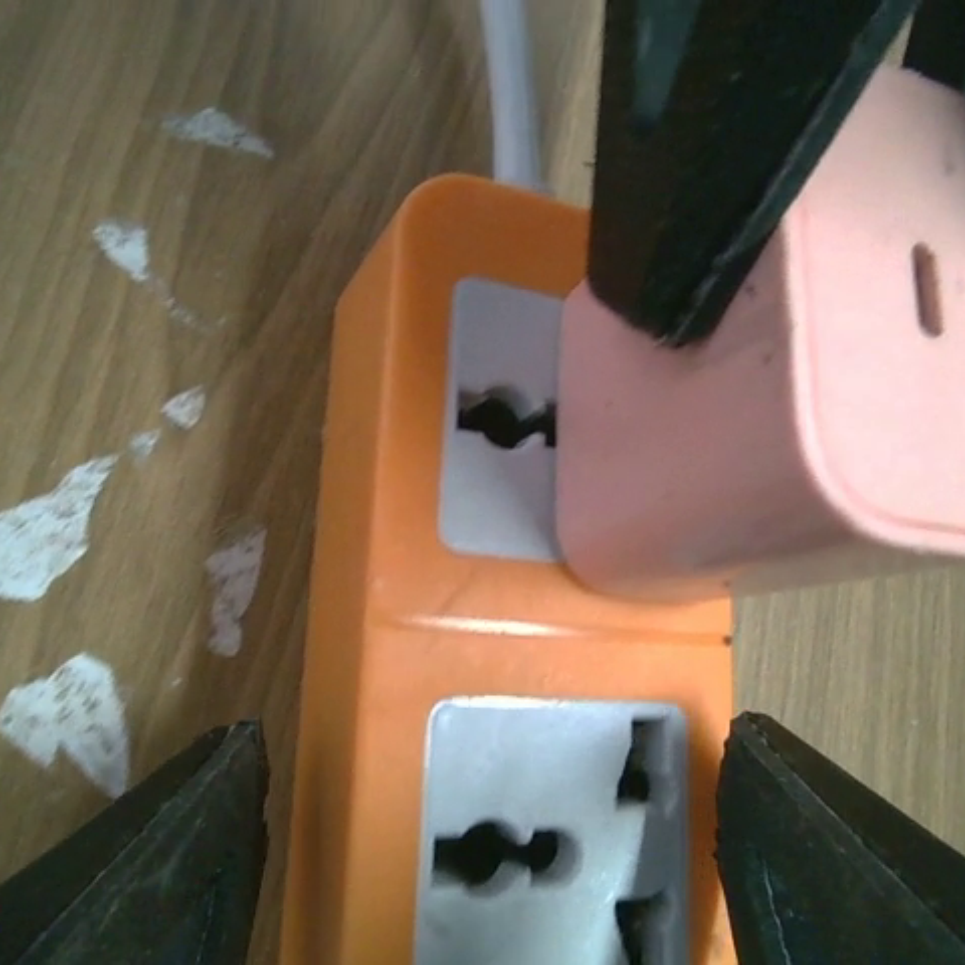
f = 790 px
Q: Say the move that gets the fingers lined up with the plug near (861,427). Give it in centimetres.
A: right 2.7, then up 5.2
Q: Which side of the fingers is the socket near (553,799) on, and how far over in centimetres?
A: right 0.7
